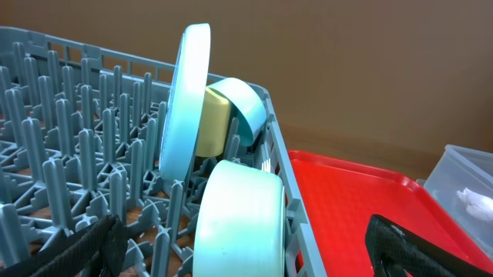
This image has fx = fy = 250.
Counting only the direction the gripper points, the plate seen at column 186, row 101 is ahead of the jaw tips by 14.1cm.
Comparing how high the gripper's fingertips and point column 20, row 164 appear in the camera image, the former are lower.
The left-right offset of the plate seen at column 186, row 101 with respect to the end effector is 5.2cm to the left.
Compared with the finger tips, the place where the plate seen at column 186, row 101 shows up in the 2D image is higher.
